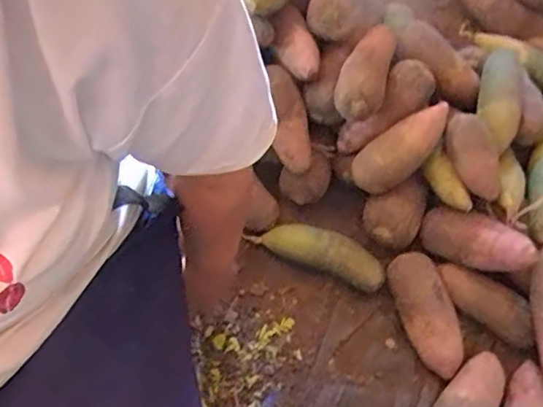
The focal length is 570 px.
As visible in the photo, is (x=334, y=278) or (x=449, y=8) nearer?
(x=334, y=278)

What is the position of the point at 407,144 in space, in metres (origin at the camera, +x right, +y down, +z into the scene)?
(0.180, -0.079, 0.754)

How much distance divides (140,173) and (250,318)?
1.247 feet

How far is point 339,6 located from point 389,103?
0.145 m

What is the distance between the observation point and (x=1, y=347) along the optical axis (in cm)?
35.6

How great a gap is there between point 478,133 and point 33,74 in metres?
0.633

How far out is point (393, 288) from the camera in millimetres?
786

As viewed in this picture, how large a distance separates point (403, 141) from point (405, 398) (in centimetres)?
34.0

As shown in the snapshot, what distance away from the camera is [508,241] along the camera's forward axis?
737mm

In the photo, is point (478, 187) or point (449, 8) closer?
point (478, 187)

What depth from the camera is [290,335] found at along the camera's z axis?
0.780 meters

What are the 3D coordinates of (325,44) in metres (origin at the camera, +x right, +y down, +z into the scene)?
(0.075, -0.223, 0.802)

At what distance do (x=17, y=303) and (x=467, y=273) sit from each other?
2.056 ft

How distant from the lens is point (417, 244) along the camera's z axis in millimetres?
825

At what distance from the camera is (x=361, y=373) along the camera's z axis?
30.23 inches

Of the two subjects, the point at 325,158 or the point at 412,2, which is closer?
the point at 325,158

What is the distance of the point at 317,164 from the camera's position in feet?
2.696

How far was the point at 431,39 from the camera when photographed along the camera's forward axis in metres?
0.801

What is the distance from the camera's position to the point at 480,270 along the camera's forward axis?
0.792 meters

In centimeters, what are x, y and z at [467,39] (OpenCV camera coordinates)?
(31.6, -26.4, 92.0)

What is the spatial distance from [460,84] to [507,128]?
8.8 centimetres
